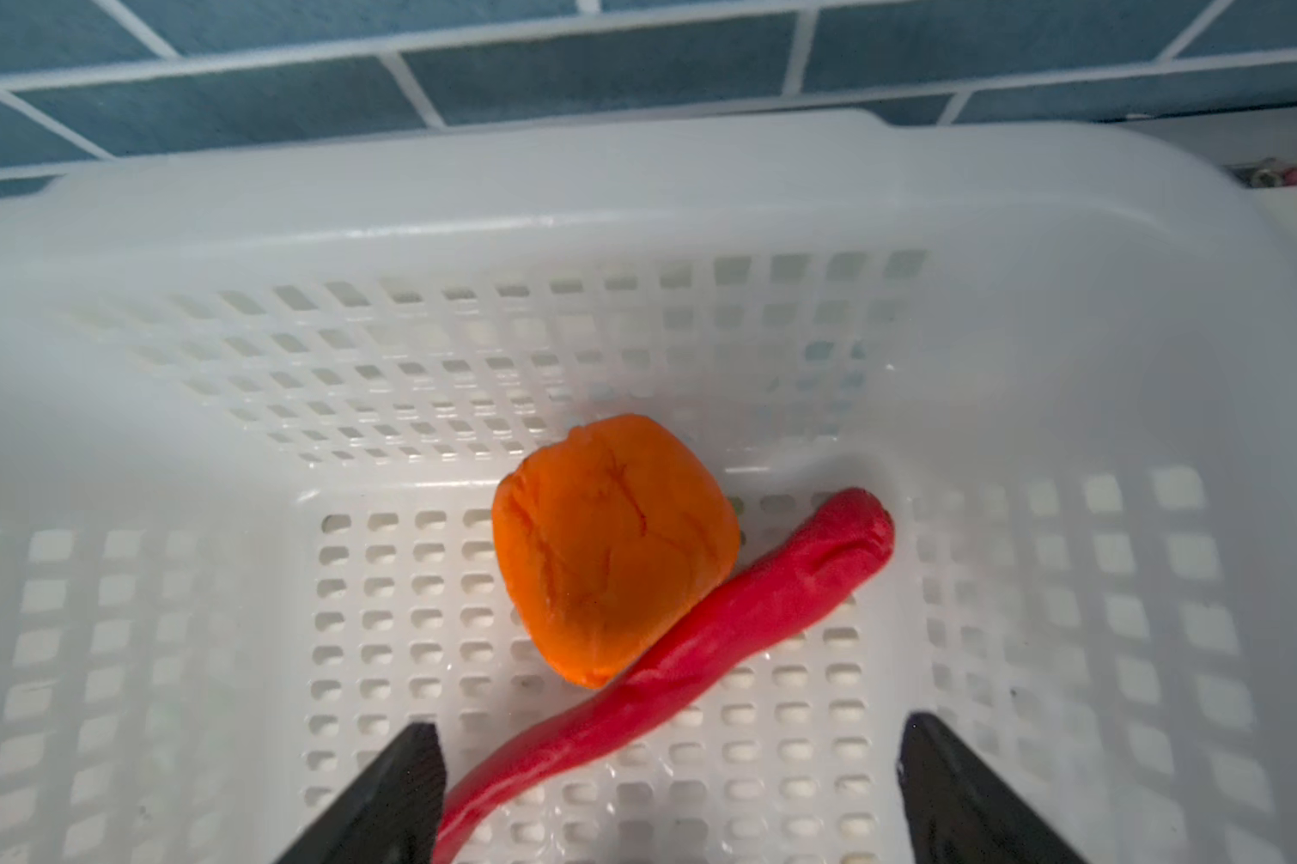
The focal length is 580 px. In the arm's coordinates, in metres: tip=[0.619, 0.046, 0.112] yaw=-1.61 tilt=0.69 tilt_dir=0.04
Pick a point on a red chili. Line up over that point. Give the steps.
Red chili: at (715, 636)
Spot straight below the gripper: (672, 676)
Gap right in the image ≈ 0.012 m
Gap up in the image ≈ 0.009 m
Image right, in the arm's axes = (cos(yaw), sin(yaw)) = (cos(-1.61), sin(-1.61)) = (-0.039, -0.999)
Image up, in the arm's axes = (-sin(yaw), cos(yaw)) = (0.999, -0.039)
Move = gap right * image right + gap up * image up = 0.012 * (-0.039, -0.999) + 0.009 * (0.999, -0.039) = (0.009, -0.012) m
Goal = tip + move = (0.619, 0.046) + (0.009, -0.012) = (0.628, 0.034) m
Distance to move = sqrt(0.009^2 + (-0.012)^2) = 0.015 m
Already lined up (within 0.02 m)? 0.015 < 0.02, so yes
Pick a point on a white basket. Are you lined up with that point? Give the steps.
White basket: at (537, 181)
Spot straight below the gripper: (672, 676)
Gap right in the image ≈ -0.017 m
Gap up in the image ≈ 0.082 m
Image right, in the arm's axes = (cos(yaw), sin(yaw)) = (cos(-1.61), sin(-1.61)) = (-0.039, -0.999)
Image up, in the arm's axes = (-sin(yaw), cos(yaw)) = (0.999, -0.039)
Move = gap right * image right + gap up * image up = -0.017 * (-0.039, -0.999) + 0.082 * (0.999, -0.039) = (0.083, 0.014) m
Goal = tip + move = (0.619, 0.046) + (0.083, 0.014) = (0.702, 0.060) m
Distance to move = sqrt(0.083^2 + 0.014^2) = 0.084 m
Lined up (within 0.02 m)? 0.084 >= 0.02, so no
